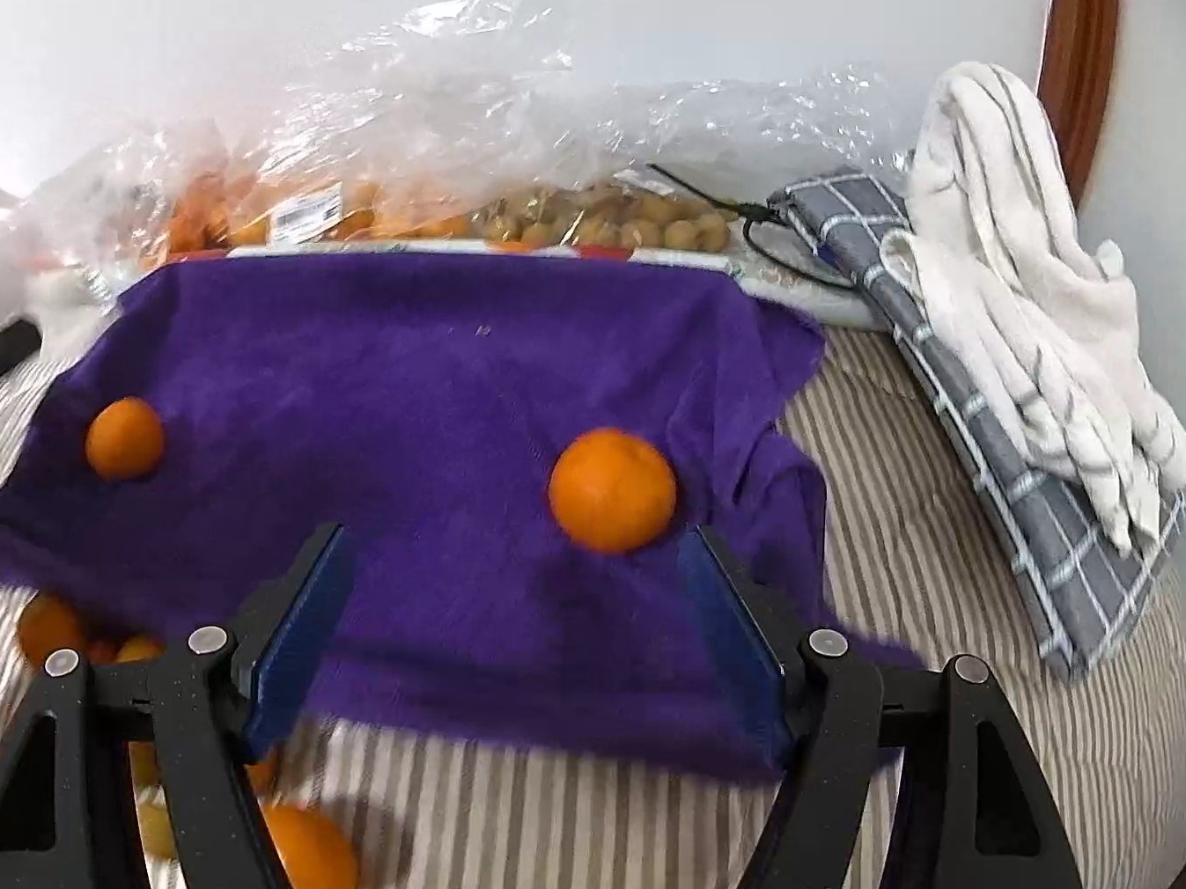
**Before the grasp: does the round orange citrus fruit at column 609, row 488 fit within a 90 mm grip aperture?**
yes

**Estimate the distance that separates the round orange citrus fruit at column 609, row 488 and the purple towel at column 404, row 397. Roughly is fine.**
115 mm

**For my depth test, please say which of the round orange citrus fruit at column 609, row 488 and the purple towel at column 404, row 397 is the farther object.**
the purple towel

